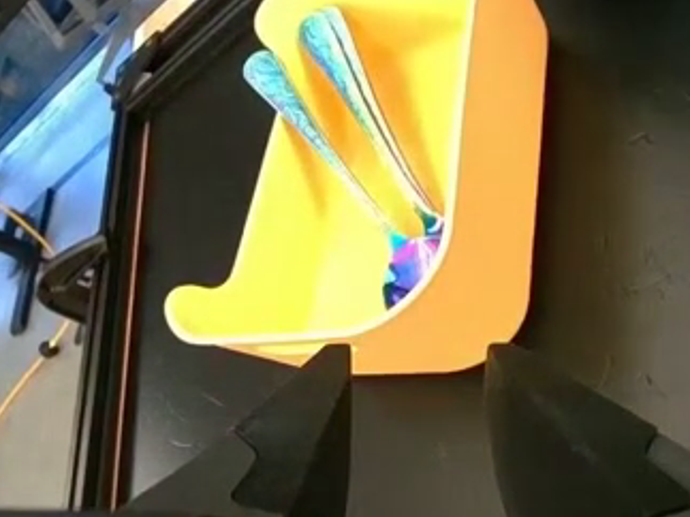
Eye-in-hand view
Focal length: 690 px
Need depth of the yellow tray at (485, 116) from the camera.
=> Approximately 234 mm.
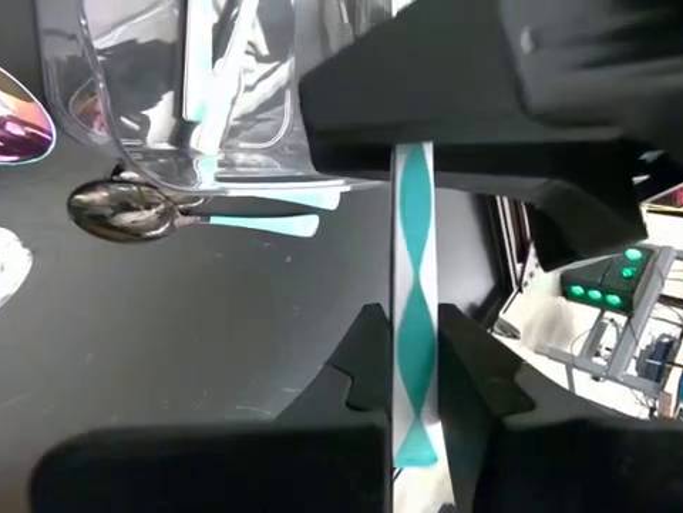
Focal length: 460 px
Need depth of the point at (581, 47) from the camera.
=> Approximately 76 mm.
